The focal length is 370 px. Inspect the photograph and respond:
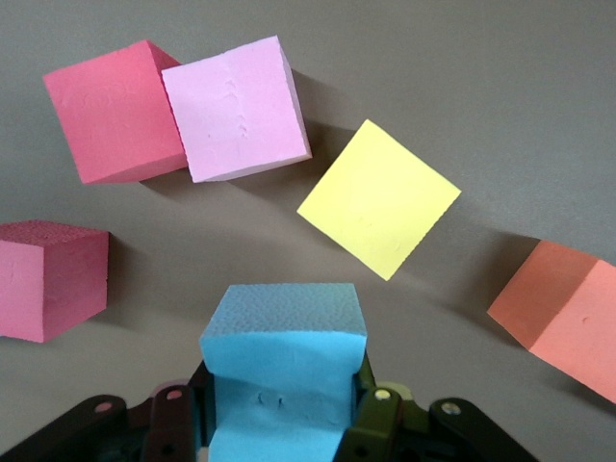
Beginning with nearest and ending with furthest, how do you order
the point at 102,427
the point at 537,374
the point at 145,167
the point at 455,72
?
1. the point at 102,427
2. the point at 145,167
3. the point at 455,72
4. the point at 537,374

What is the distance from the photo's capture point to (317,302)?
0.146m

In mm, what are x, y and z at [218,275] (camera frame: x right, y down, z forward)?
(-67, 29, 269)

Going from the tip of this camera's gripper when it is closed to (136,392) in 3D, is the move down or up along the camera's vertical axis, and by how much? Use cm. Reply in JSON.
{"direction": "down", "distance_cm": 6.1}

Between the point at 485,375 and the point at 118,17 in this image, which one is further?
the point at 485,375

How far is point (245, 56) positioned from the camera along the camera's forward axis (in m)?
0.187

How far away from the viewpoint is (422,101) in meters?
0.241

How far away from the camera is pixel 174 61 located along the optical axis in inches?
8.50

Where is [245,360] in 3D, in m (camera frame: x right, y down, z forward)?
(-0.022, 0.043, 0.127)

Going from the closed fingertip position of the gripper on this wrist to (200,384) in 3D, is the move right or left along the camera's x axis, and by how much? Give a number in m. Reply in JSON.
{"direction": "left", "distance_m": 0.027}

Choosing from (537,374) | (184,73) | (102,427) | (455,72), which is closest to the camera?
(102,427)

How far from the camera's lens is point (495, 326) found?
0.262 metres

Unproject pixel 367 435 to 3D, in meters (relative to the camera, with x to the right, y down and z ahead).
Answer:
(0.014, 0.048, 0.089)

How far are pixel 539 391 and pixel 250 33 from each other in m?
0.320

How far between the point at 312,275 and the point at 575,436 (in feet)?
0.744

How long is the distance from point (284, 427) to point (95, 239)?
0.197 metres

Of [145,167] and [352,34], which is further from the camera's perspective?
[352,34]

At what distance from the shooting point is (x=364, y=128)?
187mm

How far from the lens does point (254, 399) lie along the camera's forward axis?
130 millimetres

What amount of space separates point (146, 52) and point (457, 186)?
20.1 cm

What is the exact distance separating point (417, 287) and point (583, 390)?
0.143 meters

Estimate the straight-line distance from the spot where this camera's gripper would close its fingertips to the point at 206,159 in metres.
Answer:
0.116

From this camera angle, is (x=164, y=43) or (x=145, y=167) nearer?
(x=145, y=167)

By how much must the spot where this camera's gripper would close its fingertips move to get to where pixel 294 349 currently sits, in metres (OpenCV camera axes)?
(0.005, -0.023, -0.038)

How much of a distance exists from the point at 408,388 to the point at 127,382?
0.215 meters

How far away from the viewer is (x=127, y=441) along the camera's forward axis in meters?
0.105

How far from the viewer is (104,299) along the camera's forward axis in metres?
0.275
